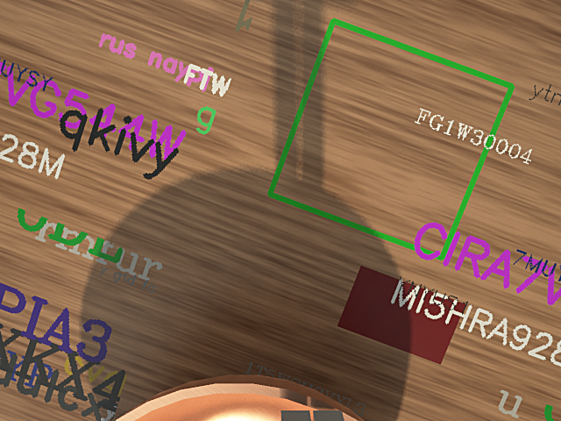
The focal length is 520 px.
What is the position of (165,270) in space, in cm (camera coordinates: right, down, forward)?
(-4.5, 2.3, 20.0)

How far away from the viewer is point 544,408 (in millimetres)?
199

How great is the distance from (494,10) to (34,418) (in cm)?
23.6

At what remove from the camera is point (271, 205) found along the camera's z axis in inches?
7.70

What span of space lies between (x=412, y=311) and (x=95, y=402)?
0.429 ft

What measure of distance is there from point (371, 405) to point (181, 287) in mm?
87

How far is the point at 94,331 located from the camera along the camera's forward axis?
0.204 metres

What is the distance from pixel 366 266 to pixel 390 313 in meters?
0.021

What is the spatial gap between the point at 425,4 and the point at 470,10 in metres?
0.016

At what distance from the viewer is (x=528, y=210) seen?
0.192 metres

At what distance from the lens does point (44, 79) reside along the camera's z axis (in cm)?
19.5

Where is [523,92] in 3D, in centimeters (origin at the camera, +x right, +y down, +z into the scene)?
(8.8, -4.3, 18.7)

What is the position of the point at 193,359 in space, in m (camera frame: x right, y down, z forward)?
(-0.034, 0.058, 0.203)

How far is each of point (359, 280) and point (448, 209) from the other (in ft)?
0.139

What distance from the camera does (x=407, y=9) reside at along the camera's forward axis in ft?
0.612

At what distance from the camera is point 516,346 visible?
0.197 meters

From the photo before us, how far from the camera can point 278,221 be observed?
196 millimetres

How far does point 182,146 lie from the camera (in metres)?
0.195
